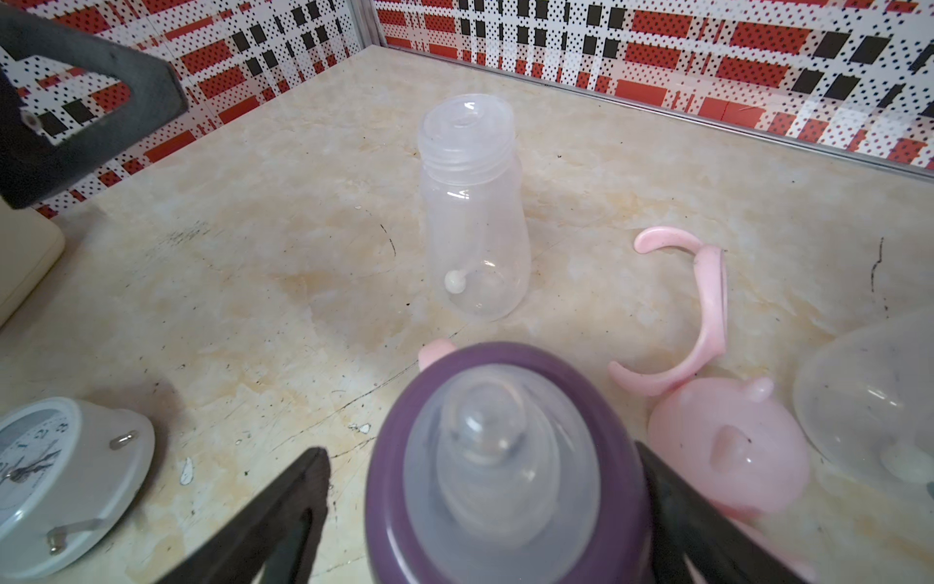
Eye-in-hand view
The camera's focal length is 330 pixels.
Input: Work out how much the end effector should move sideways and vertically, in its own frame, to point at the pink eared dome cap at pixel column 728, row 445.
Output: Right 12.7 centimetres, down 5.0 centimetres.
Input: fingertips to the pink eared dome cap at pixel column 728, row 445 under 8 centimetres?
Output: Nope.
